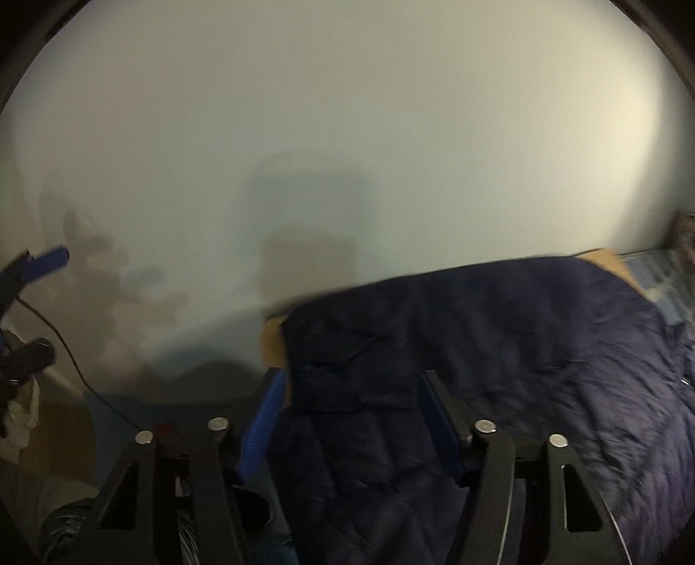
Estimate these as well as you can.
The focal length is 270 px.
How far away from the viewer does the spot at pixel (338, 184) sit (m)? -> 0.227 metres
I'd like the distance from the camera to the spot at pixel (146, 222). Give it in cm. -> 20.9 centimetres
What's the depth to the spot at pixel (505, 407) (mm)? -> 213 millimetres
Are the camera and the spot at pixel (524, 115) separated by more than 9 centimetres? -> Yes
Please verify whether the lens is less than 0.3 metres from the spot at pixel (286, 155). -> Yes
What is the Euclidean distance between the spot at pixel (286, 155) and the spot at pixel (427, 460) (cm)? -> 27.9 centimetres
